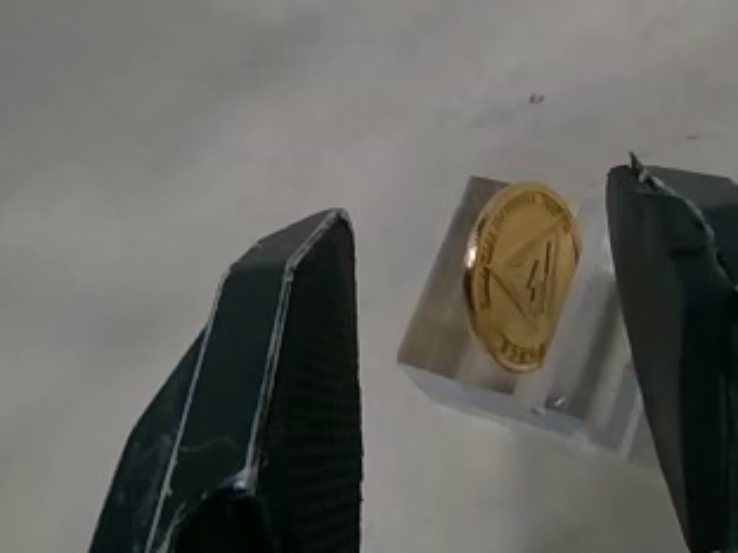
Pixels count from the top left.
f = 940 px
Question: Which of the surface at 308,537 or the gold coin at pixel 523,272 is the shorter distance from the camera?
Answer: surface at 308,537

Question: Can you estimate how far the gold coin at pixel 523,272 is from the surface at 270,17, in meters?
Answer: 0.096

Question: Taking depth into account, what's the distance between the surface at 720,547 and the surface at 308,537, in meters?
Answer: 0.033

